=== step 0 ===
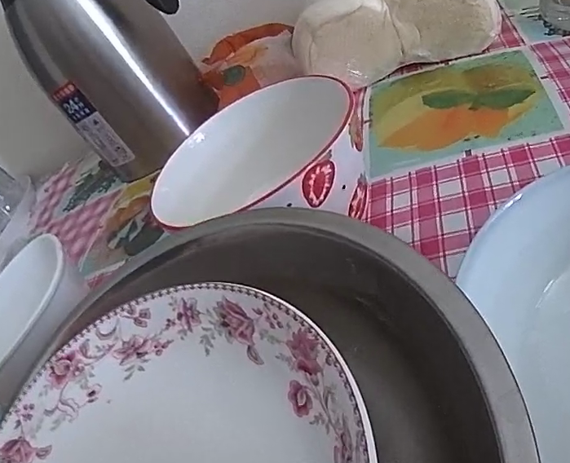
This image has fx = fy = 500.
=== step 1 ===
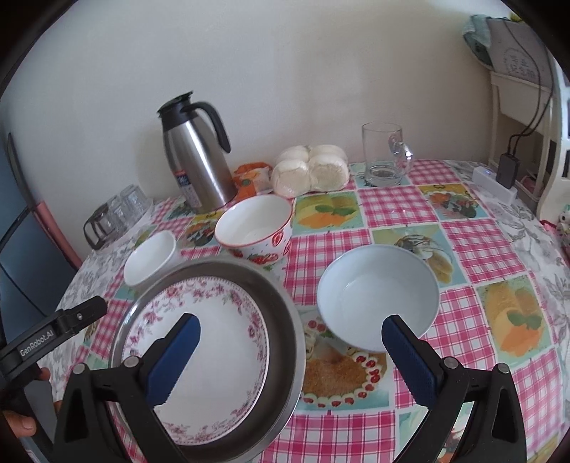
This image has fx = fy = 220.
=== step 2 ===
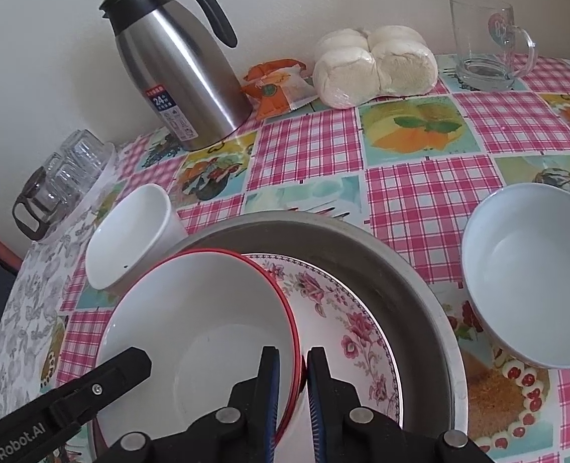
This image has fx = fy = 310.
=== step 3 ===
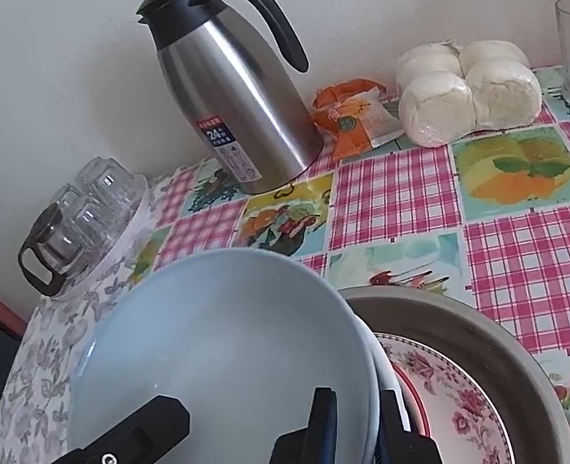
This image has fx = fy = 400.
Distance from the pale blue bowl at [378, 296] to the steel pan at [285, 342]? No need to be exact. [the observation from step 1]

11 centimeters

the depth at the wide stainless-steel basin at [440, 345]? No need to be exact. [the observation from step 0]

13 centimeters

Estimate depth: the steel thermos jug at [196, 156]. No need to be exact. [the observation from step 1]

40 centimeters

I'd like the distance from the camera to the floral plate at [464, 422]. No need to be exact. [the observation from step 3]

17 centimeters

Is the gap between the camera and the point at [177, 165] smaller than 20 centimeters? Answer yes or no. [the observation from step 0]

No

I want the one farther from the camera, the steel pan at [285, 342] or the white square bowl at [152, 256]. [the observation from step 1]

The white square bowl

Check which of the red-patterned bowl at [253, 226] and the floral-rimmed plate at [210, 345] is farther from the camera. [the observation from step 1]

The red-patterned bowl

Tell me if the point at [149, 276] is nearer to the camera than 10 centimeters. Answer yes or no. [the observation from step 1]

No

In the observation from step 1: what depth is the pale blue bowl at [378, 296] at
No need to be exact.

21 centimeters

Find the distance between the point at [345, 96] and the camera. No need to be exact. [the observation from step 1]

41 centimeters

